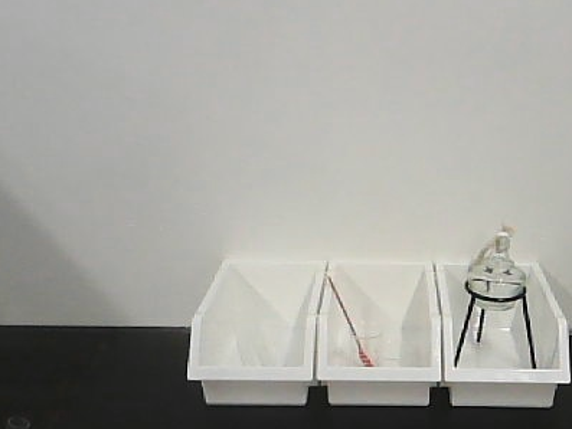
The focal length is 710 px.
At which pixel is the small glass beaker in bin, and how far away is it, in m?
(368, 339), 1.044 m
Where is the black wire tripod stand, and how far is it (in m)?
(533, 357), 0.994 m
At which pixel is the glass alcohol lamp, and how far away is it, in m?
(500, 282), 0.947 m
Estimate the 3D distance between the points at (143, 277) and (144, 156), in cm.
18.7
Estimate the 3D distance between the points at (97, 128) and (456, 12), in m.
0.516
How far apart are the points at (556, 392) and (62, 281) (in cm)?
75.0
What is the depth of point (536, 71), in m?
0.942
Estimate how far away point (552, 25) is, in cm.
92.0
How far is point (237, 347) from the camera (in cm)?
102.9
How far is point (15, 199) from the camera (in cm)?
103.0
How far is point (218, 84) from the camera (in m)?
0.956
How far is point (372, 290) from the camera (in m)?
1.063
